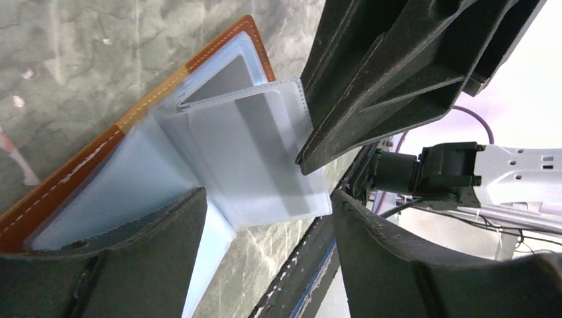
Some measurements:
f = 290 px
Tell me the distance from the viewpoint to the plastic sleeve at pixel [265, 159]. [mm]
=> about 137 millimeters
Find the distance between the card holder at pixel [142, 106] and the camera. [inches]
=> about 4.9 inches
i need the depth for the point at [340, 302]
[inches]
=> about 16.6 inches
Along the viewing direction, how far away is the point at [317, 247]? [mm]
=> about 319 millimeters
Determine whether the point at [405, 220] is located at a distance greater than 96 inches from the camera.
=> nope
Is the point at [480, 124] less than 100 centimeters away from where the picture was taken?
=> yep
